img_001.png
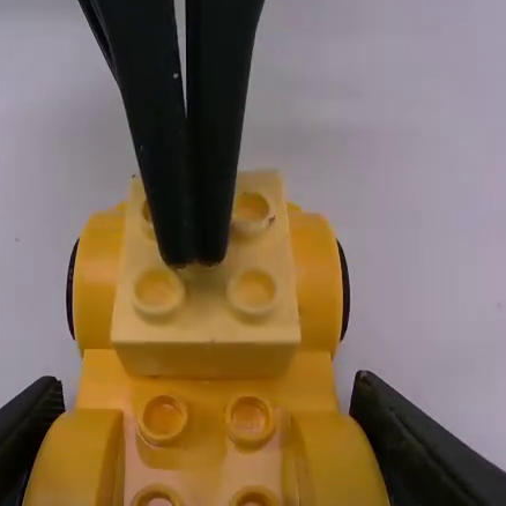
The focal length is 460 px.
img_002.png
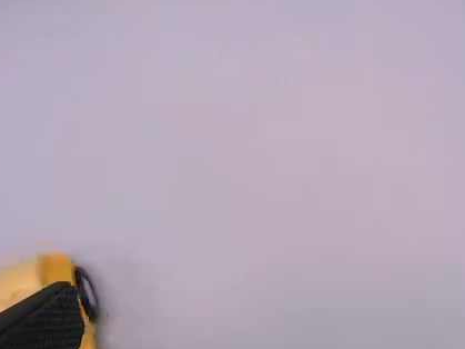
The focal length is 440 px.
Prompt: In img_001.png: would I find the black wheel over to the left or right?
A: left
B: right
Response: A

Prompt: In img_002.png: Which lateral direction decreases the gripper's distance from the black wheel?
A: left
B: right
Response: A

